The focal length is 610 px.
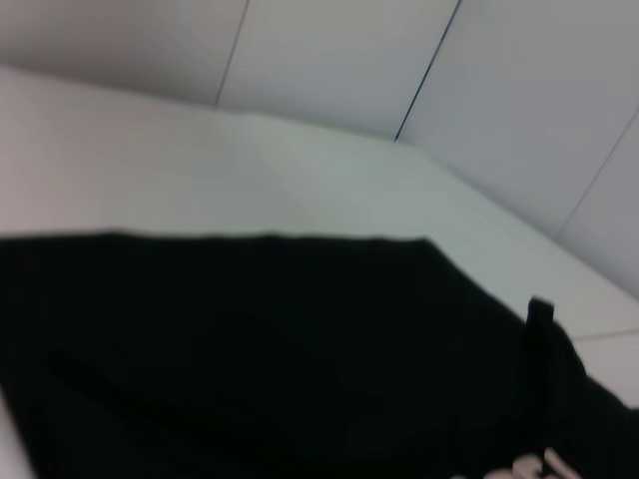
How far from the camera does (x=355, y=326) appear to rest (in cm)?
51.5

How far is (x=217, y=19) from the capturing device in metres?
0.827

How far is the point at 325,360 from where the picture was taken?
0.457 m

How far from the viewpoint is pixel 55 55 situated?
0.738 metres

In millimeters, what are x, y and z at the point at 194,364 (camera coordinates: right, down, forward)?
(-77, 80, 398)

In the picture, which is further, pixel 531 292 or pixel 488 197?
pixel 488 197

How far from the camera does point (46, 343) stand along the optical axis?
365 millimetres

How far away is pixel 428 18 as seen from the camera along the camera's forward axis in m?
1.049

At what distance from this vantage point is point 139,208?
555mm

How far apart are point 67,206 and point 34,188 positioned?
0.034m

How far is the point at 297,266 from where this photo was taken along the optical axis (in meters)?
0.568

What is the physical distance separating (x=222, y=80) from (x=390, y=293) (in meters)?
0.460

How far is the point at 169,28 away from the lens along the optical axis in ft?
2.616

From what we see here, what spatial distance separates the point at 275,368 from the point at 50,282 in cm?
16.3

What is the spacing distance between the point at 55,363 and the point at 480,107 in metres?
0.877

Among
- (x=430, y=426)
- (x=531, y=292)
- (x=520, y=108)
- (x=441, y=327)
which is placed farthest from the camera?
(x=520, y=108)

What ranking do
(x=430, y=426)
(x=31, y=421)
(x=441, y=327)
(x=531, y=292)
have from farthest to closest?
(x=531, y=292) → (x=441, y=327) → (x=430, y=426) → (x=31, y=421)

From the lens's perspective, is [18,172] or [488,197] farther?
[488,197]

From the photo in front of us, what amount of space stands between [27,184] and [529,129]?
2.513 feet

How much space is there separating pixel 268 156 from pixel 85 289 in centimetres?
42.7

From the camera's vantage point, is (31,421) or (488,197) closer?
(31,421)

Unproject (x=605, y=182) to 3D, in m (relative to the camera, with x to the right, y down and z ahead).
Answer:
(0.429, -0.089, 0.901)

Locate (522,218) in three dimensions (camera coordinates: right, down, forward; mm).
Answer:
(343, -40, 999)
